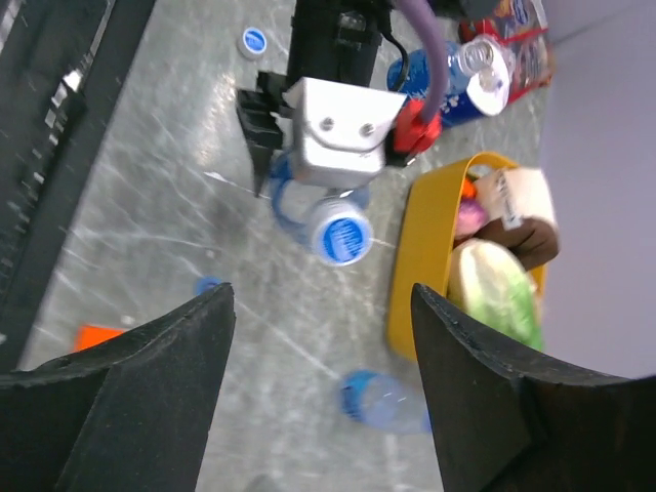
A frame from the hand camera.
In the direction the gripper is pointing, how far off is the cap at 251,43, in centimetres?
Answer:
40 cm more.
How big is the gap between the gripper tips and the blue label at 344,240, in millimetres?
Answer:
Approximately 58 mm.
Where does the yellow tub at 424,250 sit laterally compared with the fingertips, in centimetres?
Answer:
Something like 12 cm right.
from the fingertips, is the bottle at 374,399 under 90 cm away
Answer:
Yes
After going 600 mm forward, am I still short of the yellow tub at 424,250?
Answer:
No
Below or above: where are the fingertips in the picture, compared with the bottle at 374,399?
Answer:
The fingertips appear above the bottle at 374,399 in the picture.
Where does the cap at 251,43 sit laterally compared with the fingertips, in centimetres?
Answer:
Probably 10 cm left.
